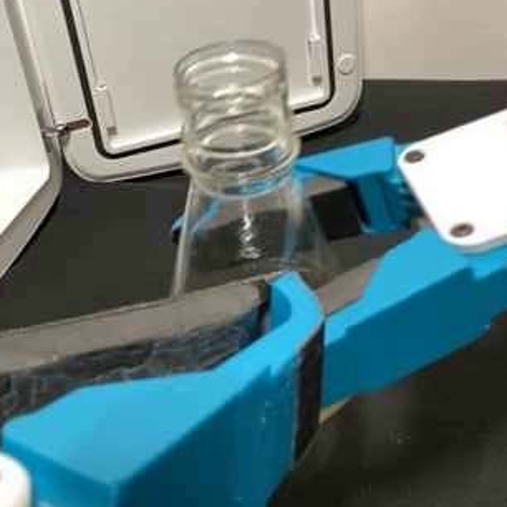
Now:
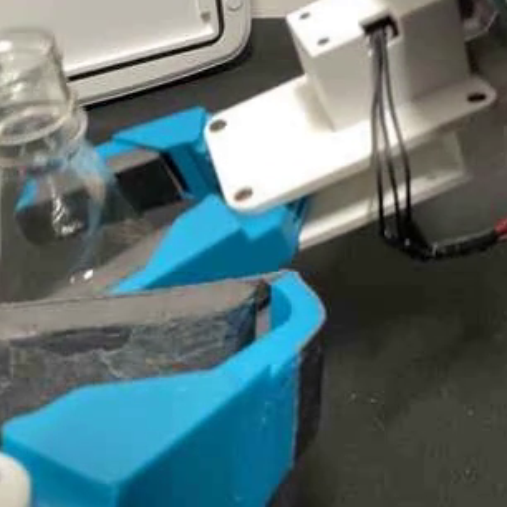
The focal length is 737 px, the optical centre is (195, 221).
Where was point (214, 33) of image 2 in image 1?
[325, 97]
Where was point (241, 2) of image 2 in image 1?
[353, 66]
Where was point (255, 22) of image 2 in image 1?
[368, 84]
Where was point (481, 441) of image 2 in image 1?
out of view
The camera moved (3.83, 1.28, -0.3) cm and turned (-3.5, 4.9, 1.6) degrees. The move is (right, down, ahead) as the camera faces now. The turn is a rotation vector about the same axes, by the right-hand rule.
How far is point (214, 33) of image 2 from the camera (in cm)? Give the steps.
Match in image 1: (325, 97)
Lens distortion: small
With the camera's turn undone = (325, 97) rotated by (3.5, -4.9, -1.6) degrees = (258, 49)
Shift in x = 258 - 214 = 44 px
Pixels from centre = 258 - 195 = 63 px
Depth = (focal length · move right - pixels from centre · move ahead) / shift = (737 · 3.83 - 63 · (-0.3)) / 44 = (2822.71 - (-18.9)) / 44 = 2841.61 / 44 = 64.6 cm
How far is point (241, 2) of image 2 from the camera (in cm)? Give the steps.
Match in image 1: (353, 66)
Lens distortion: small
With the camera's turn undone = (353, 66) rotated by (3.5, -4.9, -1.6) degrees = (285, 17)
Shift in x = 285 - 241 = 44 px
Pixels from centre = 285 - 195 = 90 px
Depth = (focal length · move right - pixels from centre · move ahead) / shift = (737 · 3.83 - 90 · (-0.3)) / 44 = (2822.71 - (-27)) / 44 = 2849.71 / 44 = 64.8 cm
